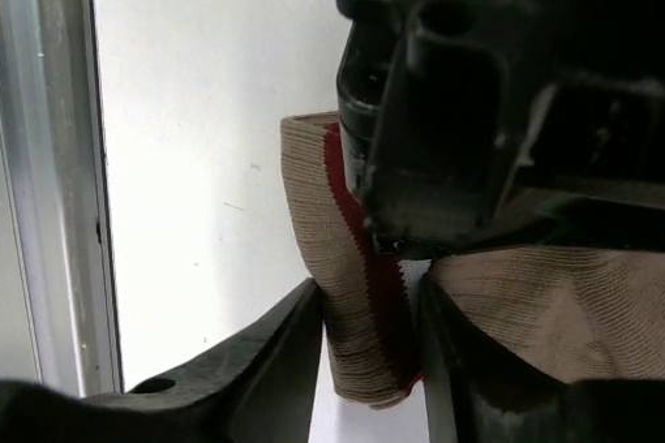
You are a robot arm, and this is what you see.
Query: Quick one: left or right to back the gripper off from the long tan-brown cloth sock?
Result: left
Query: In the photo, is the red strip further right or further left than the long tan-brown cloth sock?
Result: left
